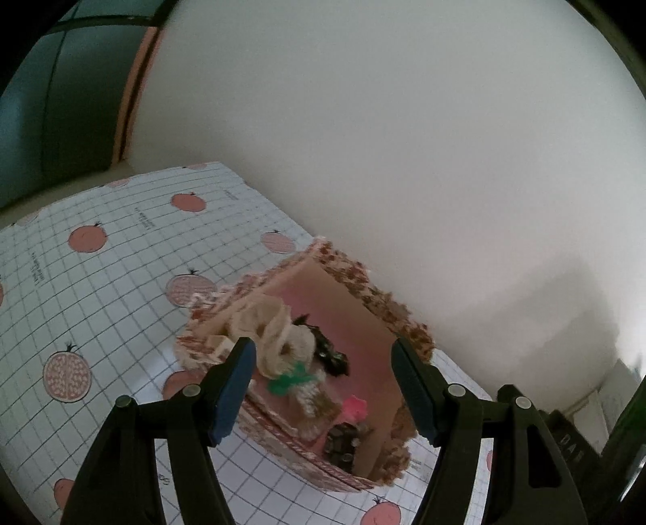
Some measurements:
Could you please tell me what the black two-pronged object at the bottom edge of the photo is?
A robotic gripper

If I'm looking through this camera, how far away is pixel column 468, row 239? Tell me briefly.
18 inches.

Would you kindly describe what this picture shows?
A black two-fingered gripper is positioned over an open box with frilly trim that holds small accessories, on a grid-patterned cover with fruit prints beside a pale wall.

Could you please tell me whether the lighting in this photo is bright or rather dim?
Rather dim

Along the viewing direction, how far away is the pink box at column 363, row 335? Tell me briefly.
Somewhere near 15 inches.

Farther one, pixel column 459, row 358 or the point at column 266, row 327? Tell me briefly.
That would be pixel column 459, row 358.

